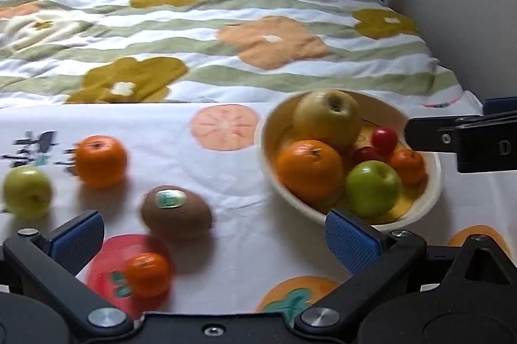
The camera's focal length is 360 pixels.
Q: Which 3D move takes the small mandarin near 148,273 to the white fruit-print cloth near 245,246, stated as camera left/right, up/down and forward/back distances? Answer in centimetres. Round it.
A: 8 cm right, 1 cm up, 5 cm forward
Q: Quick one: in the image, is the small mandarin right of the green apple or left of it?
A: right
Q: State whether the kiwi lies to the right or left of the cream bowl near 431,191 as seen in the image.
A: left
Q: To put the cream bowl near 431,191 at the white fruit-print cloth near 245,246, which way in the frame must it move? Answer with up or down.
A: down
